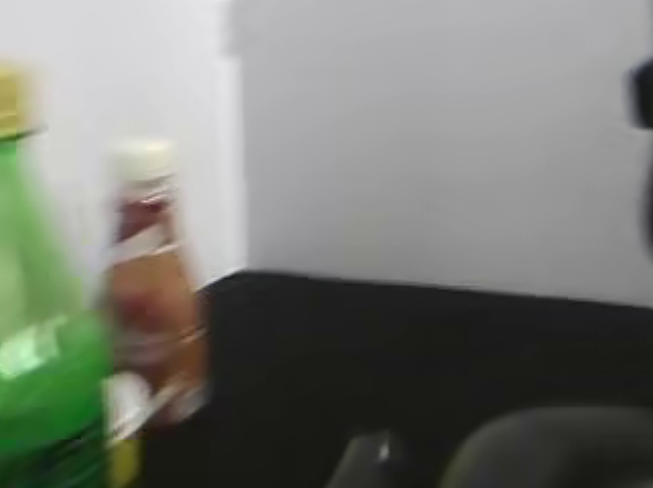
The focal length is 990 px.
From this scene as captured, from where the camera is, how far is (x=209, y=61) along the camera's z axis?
776mm

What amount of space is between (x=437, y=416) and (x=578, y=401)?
3.29 inches

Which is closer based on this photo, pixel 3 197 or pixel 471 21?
pixel 3 197

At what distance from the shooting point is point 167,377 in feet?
1.730

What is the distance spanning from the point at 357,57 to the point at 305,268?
162 mm

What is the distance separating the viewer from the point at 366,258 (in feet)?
2.399

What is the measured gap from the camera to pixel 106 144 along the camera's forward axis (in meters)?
0.690

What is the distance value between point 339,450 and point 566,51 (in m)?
0.316

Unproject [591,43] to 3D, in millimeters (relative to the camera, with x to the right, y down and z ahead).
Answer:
(175, -133, 648)

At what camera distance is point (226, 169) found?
776mm

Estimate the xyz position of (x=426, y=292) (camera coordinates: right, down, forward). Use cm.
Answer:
(7.3, 3.5, 72.0)

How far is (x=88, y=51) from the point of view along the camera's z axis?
66.6 cm

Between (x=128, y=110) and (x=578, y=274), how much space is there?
0.335 m

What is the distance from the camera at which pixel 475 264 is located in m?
0.709

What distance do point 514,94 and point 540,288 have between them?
14.0 centimetres

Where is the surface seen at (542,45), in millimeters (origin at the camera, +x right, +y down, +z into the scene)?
(144, -133, 657)

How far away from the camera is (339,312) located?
0.683 meters

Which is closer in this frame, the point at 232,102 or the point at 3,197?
the point at 3,197

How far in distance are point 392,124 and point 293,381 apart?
0.213 m

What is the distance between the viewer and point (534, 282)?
2.300ft

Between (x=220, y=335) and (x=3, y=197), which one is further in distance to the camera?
(x=220, y=335)
